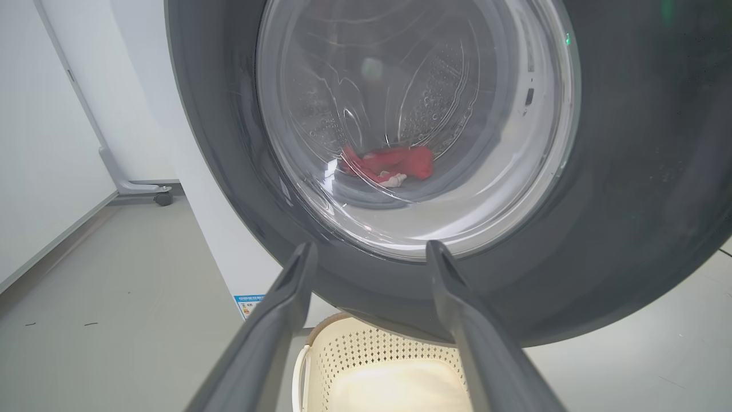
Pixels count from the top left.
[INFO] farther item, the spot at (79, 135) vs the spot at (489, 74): The spot at (79, 135)
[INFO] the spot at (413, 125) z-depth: 17 inches
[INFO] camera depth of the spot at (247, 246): 17 inches
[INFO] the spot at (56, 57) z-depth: 28 inches
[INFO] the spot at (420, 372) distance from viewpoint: 19 inches
